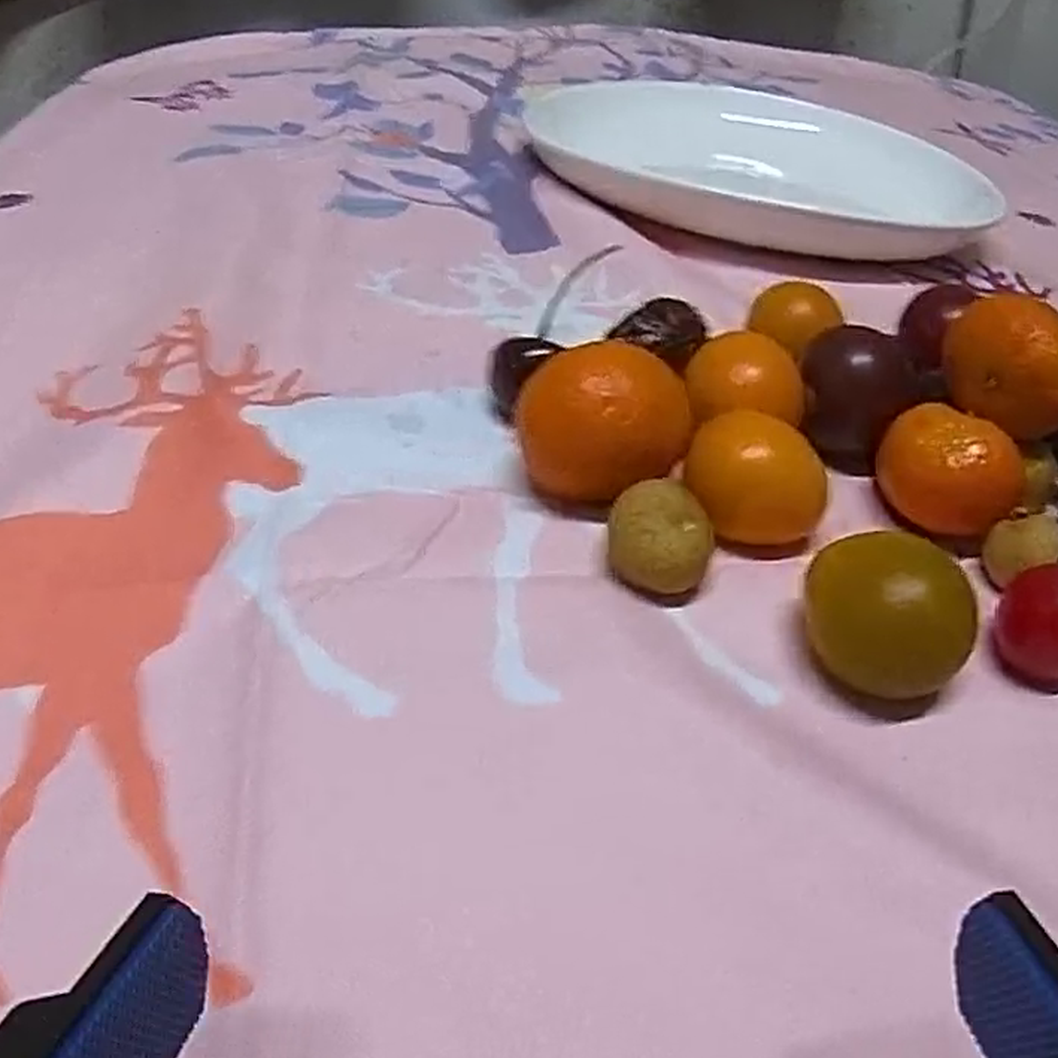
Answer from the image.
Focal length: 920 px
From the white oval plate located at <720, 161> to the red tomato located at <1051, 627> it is 381 mm.
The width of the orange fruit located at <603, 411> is 45 mm.
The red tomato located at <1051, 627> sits 197 mm from the camera.
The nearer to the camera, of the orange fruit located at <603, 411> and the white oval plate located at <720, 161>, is the orange fruit.
